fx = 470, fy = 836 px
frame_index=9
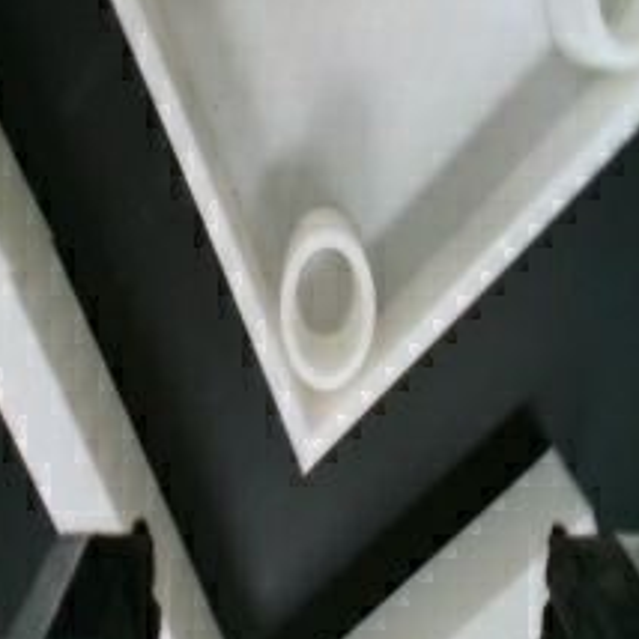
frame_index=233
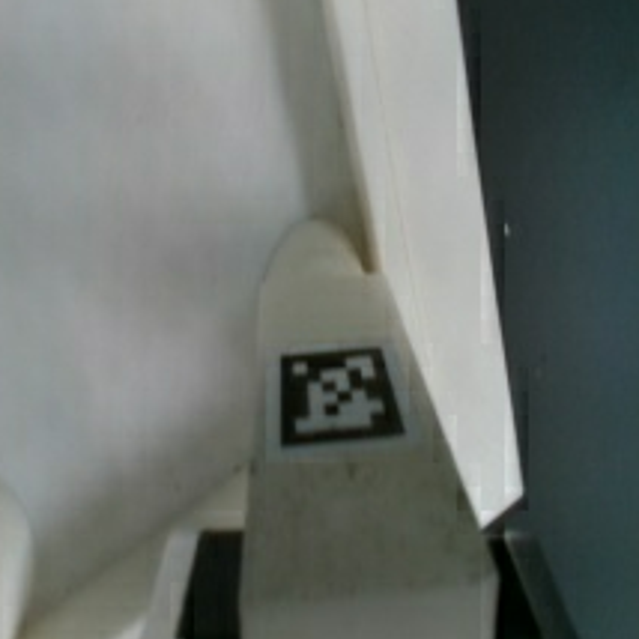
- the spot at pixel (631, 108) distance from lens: 15.2 cm
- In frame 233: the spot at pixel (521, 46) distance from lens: 14.4 cm
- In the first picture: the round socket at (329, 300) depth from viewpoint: 18.7 cm
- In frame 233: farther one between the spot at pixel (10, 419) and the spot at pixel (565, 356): the spot at pixel (565, 356)
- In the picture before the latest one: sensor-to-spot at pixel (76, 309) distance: 17.6 cm
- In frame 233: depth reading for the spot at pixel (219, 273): 14.2 cm
